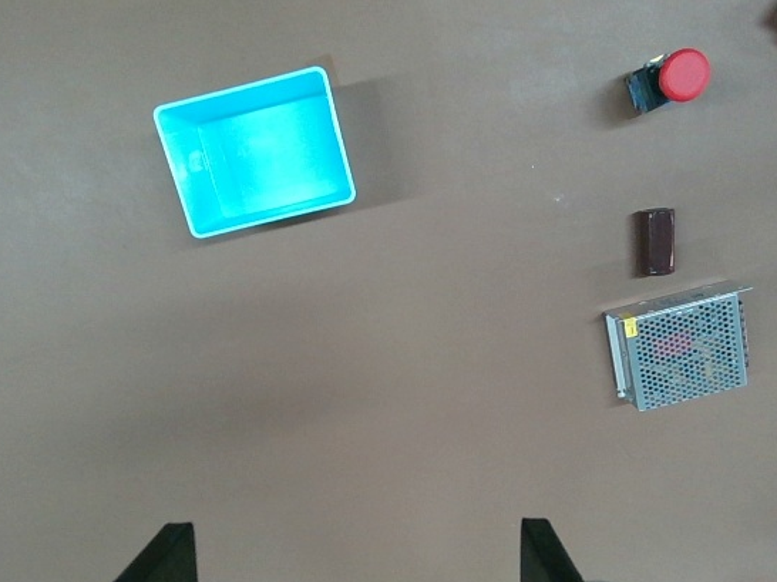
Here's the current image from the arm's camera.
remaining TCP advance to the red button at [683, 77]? 28.8 cm
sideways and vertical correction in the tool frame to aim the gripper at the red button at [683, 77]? Right: 23.6 cm, then up: 23.3 cm
